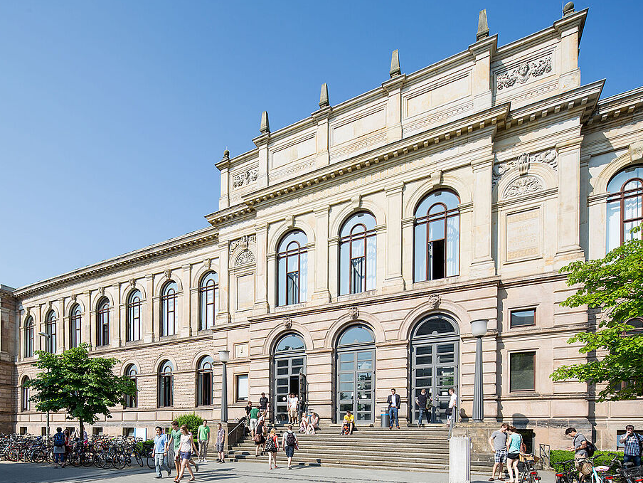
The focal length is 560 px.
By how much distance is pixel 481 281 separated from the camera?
23.6 metres

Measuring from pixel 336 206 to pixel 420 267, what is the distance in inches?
231

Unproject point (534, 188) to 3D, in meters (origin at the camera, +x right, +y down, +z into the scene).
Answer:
(8.94, -2.24, 23.63)

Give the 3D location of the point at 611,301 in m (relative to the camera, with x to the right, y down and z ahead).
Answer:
(8.58, 1.77, 16.69)

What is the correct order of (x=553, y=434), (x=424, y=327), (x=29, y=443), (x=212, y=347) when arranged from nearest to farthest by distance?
(x=553, y=434), (x=424, y=327), (x=29, y=443), (x=212, y=347)

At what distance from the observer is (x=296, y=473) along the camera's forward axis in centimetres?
2026

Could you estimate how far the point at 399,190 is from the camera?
2699cm

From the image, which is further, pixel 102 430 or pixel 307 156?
pixel 102 430

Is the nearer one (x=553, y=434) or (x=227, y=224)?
(x=553, y=434)

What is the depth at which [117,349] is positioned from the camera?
4316cm

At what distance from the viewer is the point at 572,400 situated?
21391 mm

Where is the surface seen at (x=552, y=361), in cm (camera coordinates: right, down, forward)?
(901, 466, 2202)

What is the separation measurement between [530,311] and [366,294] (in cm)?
768

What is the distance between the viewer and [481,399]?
1974cm

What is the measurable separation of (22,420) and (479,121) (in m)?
47.1

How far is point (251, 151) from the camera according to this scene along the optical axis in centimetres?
3469

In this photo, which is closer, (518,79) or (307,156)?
(518,79)

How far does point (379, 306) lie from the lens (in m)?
26.5

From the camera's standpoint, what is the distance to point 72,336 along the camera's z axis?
4818cm

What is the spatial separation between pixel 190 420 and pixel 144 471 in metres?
8.69

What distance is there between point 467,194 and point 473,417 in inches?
383

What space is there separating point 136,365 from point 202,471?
71.6 feet

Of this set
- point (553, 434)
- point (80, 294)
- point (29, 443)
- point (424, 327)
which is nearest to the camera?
point (553, 434)
